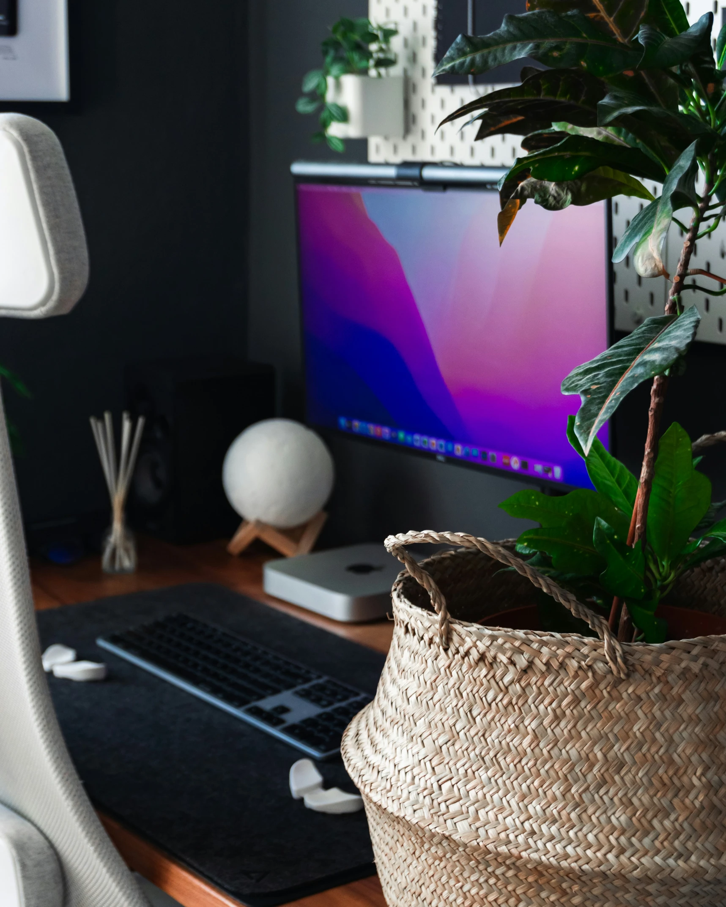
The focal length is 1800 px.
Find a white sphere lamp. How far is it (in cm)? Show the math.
Position in the image: (278, 484)
Opposite edges: (277, 419), (278, 550)
Span in pixels = sqrt((278 - 277)**2 + (550 - 419)**2) = 131 px
True span ~ 19.7 cm
Distance = focal length * true span / span in pixels = 1800 * 19.7 / 131 = 270.7 cm
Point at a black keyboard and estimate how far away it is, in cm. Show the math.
Position in the image: (243, 679)
Opposite edges: (99, 638), (346, 725)
Span in pixels = sqrt((346 - 99)**2 + (725 - 638)**2) = 262 px
True span ~ 32.8 cm
Distance = focal length * true span / span in pixels = 1800 * 32.8 / 262 = 225.3 cm
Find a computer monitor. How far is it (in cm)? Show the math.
Position in the image: (451, 320)
Opposite edges: (299, 236), (606, 429)
Span in pixels = sqrt((606 - 299)**2 + (429 - 236)**2) = 363 px
True span ~ 48.6 cm
Distance = focal length * true span / span in pixels = 1800 * 48.6 / 363 = 241.0 cm
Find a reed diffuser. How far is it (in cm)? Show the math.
Position in the image: (118, 488)
Opposite edges: (107, 410), (120, 572)
Span in pixels = sqrt((120 - 107)**2 + (572 - 410)**2) = 163 px
True span ~ 24.8 cm
Distance = focal length * true span / span in pixels = 1800 * 24.8 / 163 = 273.9 cm
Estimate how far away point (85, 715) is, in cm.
217.2
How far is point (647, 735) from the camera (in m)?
1.551
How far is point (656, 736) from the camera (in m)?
1.551
